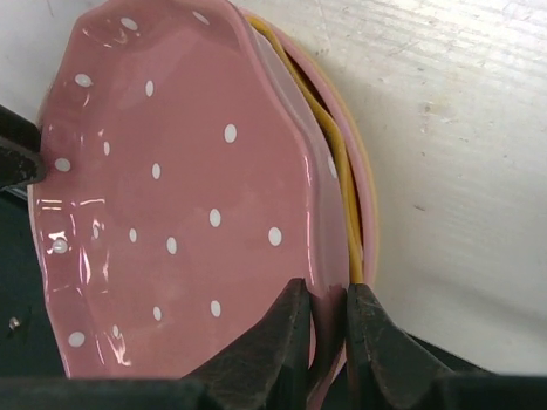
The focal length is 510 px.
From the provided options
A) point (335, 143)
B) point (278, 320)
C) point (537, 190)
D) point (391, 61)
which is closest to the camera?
point (278, 320)

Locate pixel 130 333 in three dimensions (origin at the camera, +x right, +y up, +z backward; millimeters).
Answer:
(-64, -59, -239)

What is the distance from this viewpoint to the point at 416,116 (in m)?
0.21

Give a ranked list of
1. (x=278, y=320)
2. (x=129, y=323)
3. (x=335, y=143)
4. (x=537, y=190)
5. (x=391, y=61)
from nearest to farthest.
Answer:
(x=278, y=320)
(x=335, y=143)
(x=537, y=190)
(x=391, y=61)
(x=129, y=323)

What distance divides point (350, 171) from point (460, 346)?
0.10 meters

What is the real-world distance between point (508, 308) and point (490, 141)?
0.231 feet

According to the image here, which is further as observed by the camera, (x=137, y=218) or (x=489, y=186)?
(x=137, y=218)

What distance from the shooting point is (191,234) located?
0.20 meters

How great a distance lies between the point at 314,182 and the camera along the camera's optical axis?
0.14 metres

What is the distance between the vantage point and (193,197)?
0.20 metres

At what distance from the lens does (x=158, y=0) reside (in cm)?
19.4

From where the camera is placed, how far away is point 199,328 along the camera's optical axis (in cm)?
20.4

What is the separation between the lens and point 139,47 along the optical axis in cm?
22.0

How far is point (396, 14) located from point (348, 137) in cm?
6.9

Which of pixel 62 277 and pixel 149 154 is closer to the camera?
pixel 149 154

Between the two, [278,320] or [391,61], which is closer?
[278,320]

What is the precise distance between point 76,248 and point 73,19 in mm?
130

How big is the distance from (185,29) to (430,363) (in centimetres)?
16.0

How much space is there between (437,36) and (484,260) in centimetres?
9.4

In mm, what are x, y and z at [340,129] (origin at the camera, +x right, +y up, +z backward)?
(24, 26, -177)

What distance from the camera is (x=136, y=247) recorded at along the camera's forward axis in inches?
9.18

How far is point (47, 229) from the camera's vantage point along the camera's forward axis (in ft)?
0.86

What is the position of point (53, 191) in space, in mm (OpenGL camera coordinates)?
(-105, 6, -261)
